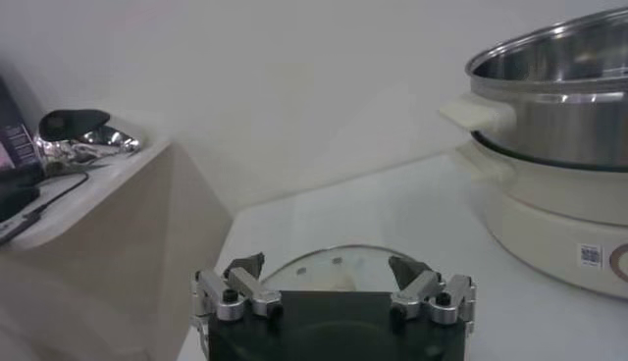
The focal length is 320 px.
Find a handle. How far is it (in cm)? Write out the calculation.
Location: (476, 113)
Endpoints: (445, 104), (514, 125)
Size in pixels = √((514 − 445)² + (125 − 104)²) = 72 px
True size ≈ 7.6 cm
Distance from the camera = focal length × true size / size in pixels = 320 × 7.6 / 72 = 33.8 cm
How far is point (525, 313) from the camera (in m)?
0.33
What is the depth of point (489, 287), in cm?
36.5
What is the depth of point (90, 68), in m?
0.61
